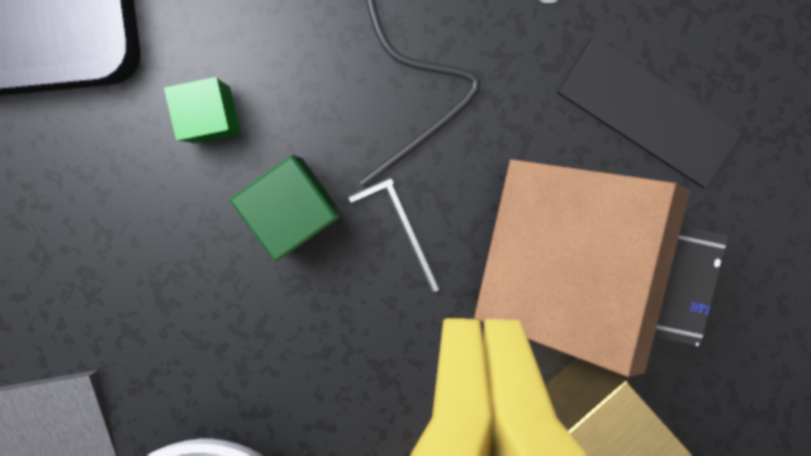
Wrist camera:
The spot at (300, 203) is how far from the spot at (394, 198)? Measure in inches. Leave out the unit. 2.2
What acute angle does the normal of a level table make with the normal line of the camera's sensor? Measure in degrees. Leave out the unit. 4
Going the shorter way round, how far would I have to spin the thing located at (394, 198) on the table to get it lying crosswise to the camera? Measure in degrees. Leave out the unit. 66
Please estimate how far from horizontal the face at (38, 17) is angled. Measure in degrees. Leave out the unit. 0
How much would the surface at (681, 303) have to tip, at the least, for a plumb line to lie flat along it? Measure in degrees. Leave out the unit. 90
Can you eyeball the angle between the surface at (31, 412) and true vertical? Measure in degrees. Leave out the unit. 79
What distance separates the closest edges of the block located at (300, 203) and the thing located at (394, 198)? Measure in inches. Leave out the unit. 0.3
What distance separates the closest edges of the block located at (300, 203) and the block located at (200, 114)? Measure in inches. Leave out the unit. 1.2
